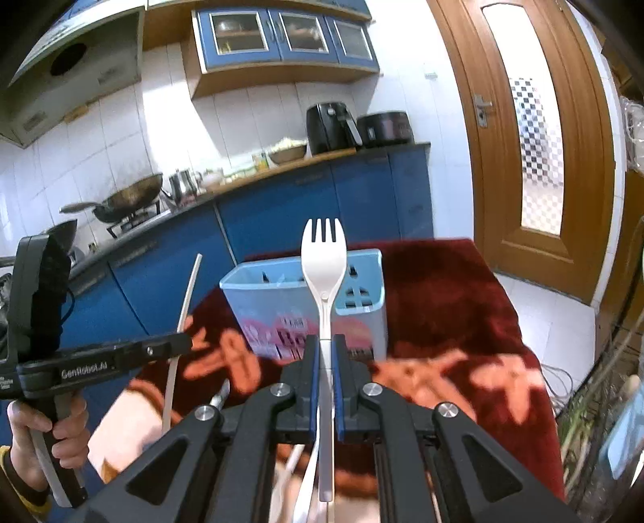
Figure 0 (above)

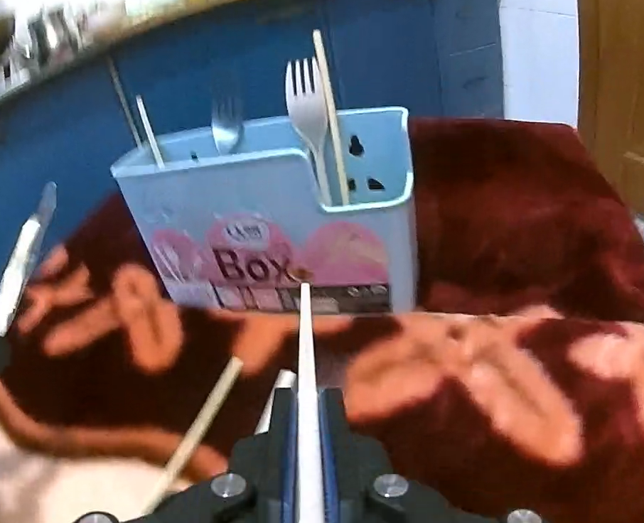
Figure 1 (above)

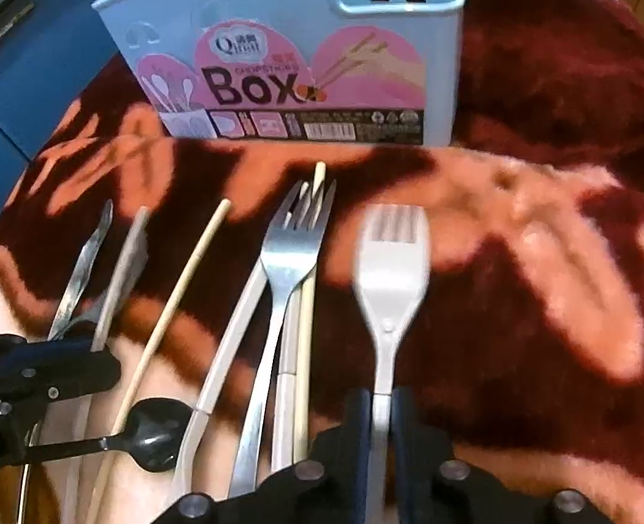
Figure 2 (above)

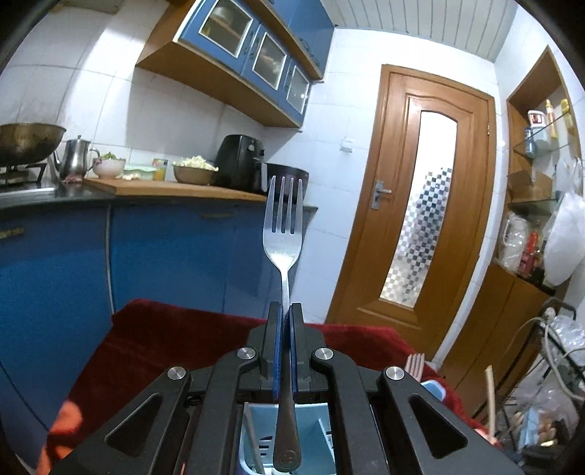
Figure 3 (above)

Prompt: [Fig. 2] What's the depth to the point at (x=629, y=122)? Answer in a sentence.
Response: It's 0.158 m away.

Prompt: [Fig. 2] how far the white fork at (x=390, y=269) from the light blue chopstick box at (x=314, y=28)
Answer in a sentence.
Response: They're about 0.104 m apart.

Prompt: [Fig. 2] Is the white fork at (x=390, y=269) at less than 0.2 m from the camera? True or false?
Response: True

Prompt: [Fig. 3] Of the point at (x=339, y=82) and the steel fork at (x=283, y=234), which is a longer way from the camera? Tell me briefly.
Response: the point at (x=339, y=82)

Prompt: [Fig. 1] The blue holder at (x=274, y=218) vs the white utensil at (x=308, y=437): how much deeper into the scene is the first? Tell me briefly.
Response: Looks like 0.145 m.

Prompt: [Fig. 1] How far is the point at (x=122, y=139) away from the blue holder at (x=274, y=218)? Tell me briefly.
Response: About 0.583 m, straight-line.

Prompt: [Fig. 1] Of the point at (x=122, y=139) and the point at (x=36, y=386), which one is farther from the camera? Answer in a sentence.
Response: The more distant is the point at (x=122, y=139).

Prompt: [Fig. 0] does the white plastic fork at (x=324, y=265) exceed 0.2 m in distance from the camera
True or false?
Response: False

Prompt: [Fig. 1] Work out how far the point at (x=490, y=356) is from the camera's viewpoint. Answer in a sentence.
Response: The point at (x=490, y=356) sits about 0.221 m away.

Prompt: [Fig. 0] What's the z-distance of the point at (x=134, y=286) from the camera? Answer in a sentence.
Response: It's roughly 0.579 m from the lens.

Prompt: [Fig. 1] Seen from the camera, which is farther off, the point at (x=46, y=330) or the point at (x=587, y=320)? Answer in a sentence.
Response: The more distant is the point at (x=46, y=330).

